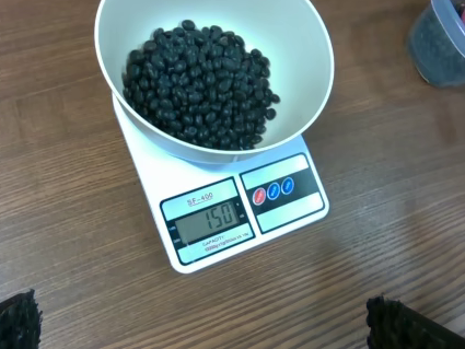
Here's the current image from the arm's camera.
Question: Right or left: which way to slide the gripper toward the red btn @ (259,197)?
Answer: My answer: right.

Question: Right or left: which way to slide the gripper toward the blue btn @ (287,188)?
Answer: My answer: right.

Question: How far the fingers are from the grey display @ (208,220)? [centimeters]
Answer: About 19.8cm straight-line.

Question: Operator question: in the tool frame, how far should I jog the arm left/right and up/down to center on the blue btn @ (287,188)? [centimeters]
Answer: You'd move 6.6cm right and 6.5cm down.

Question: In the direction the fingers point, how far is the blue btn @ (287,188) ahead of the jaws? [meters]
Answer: 0.212m more.

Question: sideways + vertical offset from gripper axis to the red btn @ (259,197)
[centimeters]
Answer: It's 4.1cm right and 6.8cm down in the gripper's frame.

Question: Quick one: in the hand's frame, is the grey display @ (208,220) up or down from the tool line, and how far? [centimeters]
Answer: You'd move 7.9cm down.

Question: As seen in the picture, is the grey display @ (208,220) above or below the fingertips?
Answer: The grey display @ (208,220) appears above the fingertips in the picture.

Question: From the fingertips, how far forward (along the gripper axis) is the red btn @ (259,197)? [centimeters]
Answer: Roughly 20.2cm.

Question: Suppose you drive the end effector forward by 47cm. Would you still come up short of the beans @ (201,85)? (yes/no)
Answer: no

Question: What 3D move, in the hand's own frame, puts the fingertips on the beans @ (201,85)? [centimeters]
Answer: The fingertips will meet the beans @ (201,85) after a gripper-frame move of 0.8cm left, 2.4cm up and 21.2cm forward.

